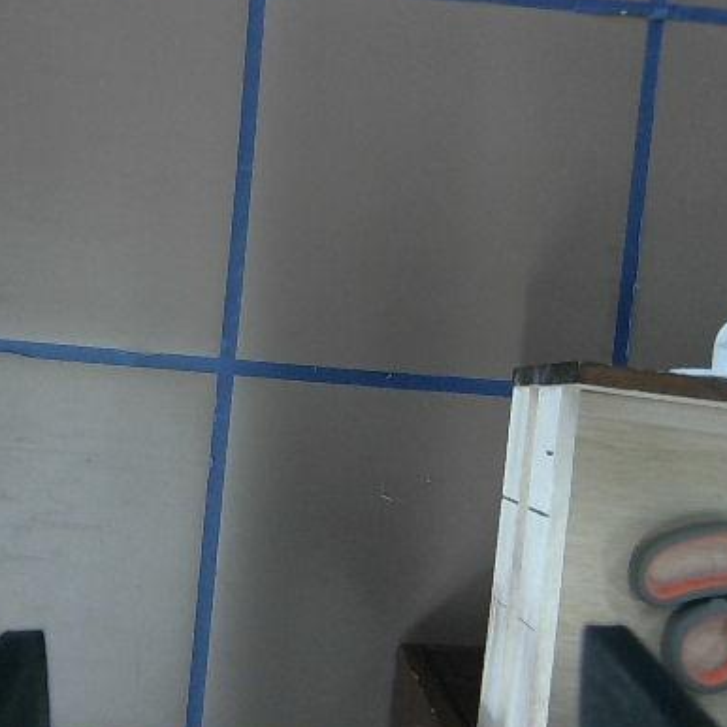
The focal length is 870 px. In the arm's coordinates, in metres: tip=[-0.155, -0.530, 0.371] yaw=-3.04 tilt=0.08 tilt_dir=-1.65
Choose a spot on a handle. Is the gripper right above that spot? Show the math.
Handle: at (718, 637)
Where the gripper would land: (252, 409)
Error right in the picture ≈ 0.221 m
Error up in the picture ≈ -0.098 m
Picture right, in the arm's axes = (cos(yaw), sin(yaw)) = (cos(-3.04), sin(-3.04)) = (-0.995, -0.101)
Picture up, in the arm's axes = (-sin(yaw), cos(yaw)) = (0.101, -0.995)
Move = error right · picture right + error up · picture up = 0.221 · (-0.995, -0.101) + (-0.098) · (0.101, -0.995) = (-0.230, 0.075) m
Goal = tip + move = (-0.155, -0.530) + (-0.230, 0.075) = (-0.385, -0.455) m
Length of the move = √((-0.230)² + 0.075²) = 0.242 m
Lined up (within 0.02 m)? 0.242 ≥ 0.02, so no
